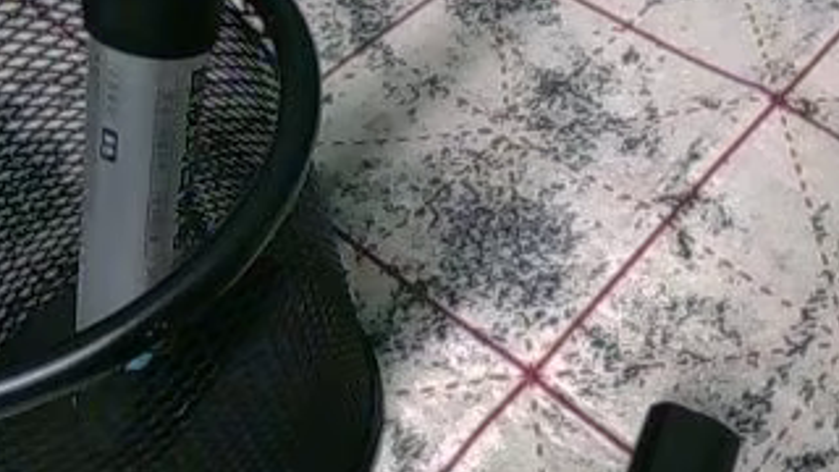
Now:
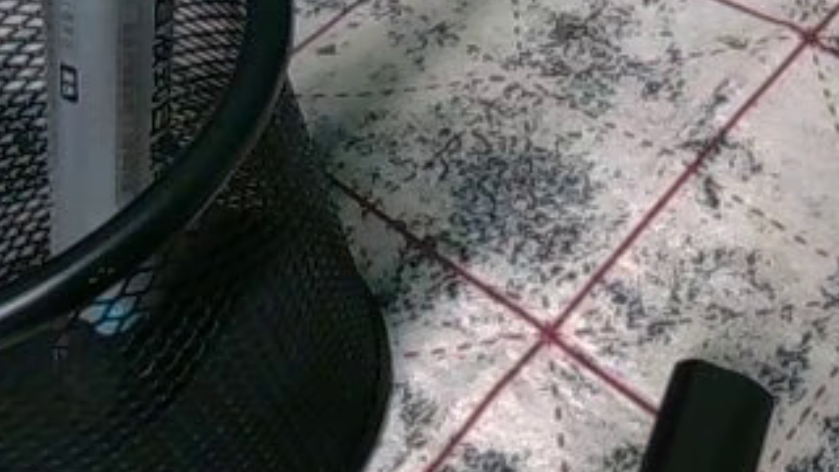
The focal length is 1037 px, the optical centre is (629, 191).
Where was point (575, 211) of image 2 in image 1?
[557, 259]
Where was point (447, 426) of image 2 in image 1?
[435, 460]
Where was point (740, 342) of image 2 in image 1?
[709, 385]
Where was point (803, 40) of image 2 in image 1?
[772, 102]
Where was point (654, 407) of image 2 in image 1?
[628, 446]
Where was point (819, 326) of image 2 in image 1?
[782, 372]
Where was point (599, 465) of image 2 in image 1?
out of view
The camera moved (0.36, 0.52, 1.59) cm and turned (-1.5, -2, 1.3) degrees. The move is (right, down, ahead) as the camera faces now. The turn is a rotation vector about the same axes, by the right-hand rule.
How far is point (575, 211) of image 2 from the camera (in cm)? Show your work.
Same point in image 1: (557, 259)
Lens distortion: small
Corrected for the turn = (557, 259) rotated by (1.5, 2, -1.3) degrees = (595, 233)
Parallax in y = 233 − 211 = 22 px
Pixels from centre = 233 − 191 = 42 px
Depth = (focal length × move down − pixels from centre × move ahead) / parallax = (1037 × 0.52 − 42 × 1.59) / 22 = (539.24 − 66.78) / 22 = 472.46 / 22 = 21.5 cm
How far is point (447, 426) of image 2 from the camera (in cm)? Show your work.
Same point in image 1: (435, 460)
Lens distortion: small
Corrected for the turn = (435, 460) rotated by (1.5, 2, -1.3) degrees = (479, 434)
Parallax in x = 479 − 447 = 32 px
Pixels from centre = 479 − 629 = -150 px
Depth = (focal length × move right − pixels from centre × move ahead) / parallax = (1037 × 0.36 − (-150) × 1.59) / 32 = (373.32 − (-238.5)) / 32 = 611.82 / 32 = 19.1 cm
